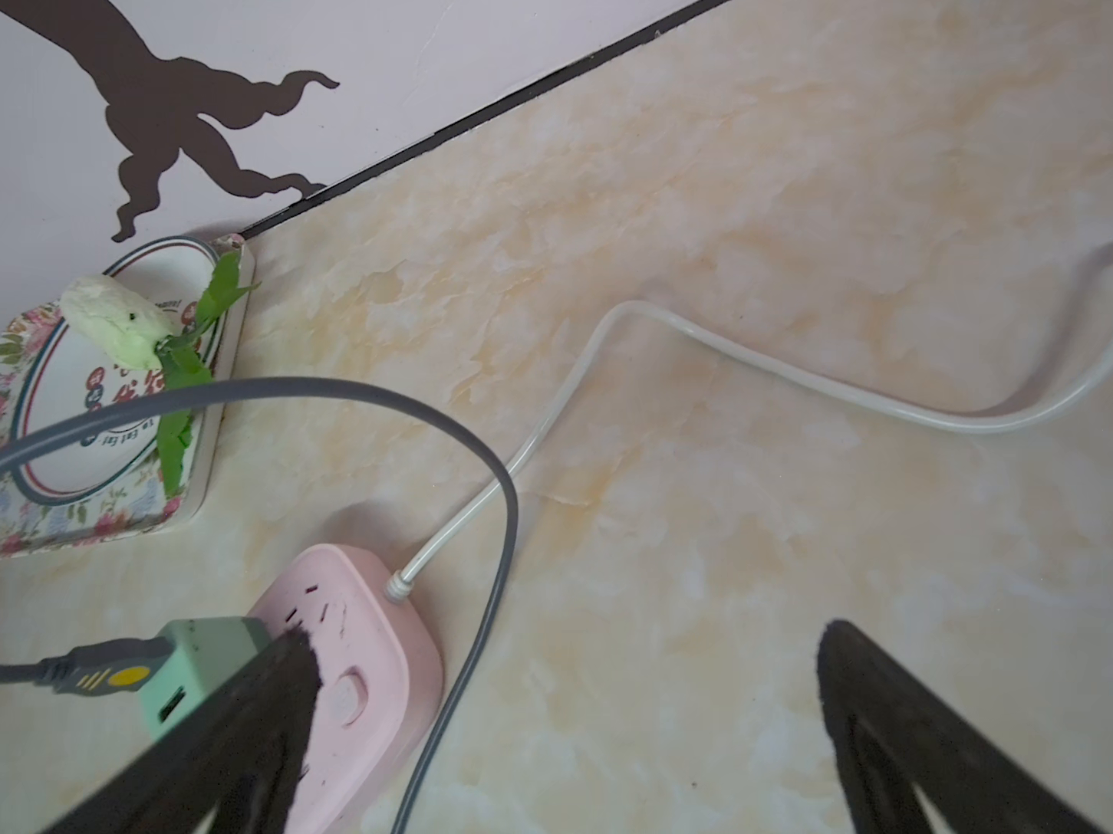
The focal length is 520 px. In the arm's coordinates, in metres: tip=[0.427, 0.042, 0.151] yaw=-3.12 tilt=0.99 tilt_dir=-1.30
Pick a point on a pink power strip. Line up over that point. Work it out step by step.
Pink power strip: pixel (379, 699)
Spot straight below the gripper: (687, 658)
Gap right in the image ≈ -0.122 m
Gap up in the image ≈ -0.015 m
Image right, in the arm's axes = (cos(yaw), sin(yaw)) = (cos(-3.12), sin(-3.12)) = (-1.000, -0.022)
Image up, in the arm's axes = (-sin(yaw), cos(yaw)) = (0.022, -1.000)
Move = gap right × image right + gap up × image up = -0.122 × (-1.000, -0.022) + (-0.015) × (0.022, -1.000) = (0.122, 0.018) m
New position = tip + move = (0.427, 0.042) + (0.122, 0.018) = (0.549, 0.060) m
Length of the move = √(0.122² + 0.018²) = 0.123 m
Lined up before moving (within 0.02 m)? 0.123 ≥ 0.02, so no
